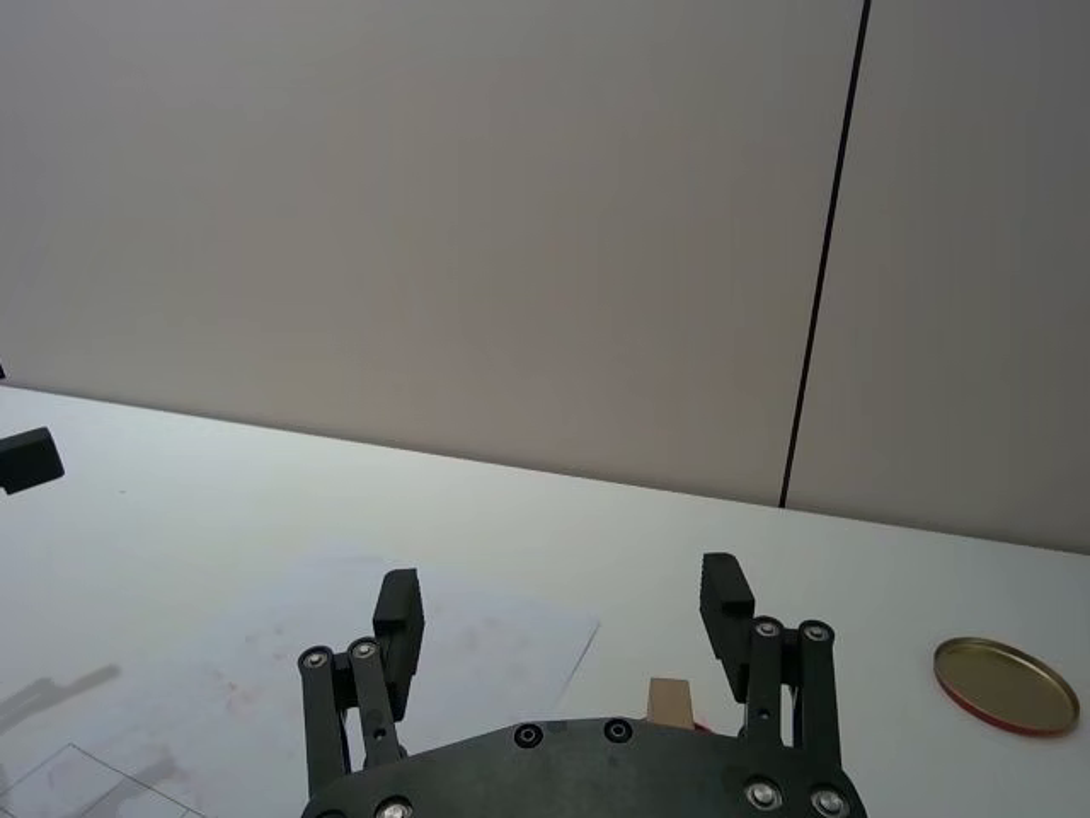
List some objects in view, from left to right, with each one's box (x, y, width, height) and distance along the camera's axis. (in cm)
- white paper sheet: [0, 549, 596, 269], 32.9 cm
- brown wooden block: [647, 678, 46, 51], 30.0 cm
- gold jar lid: [933, 637, 147, 99], 35.7 cm

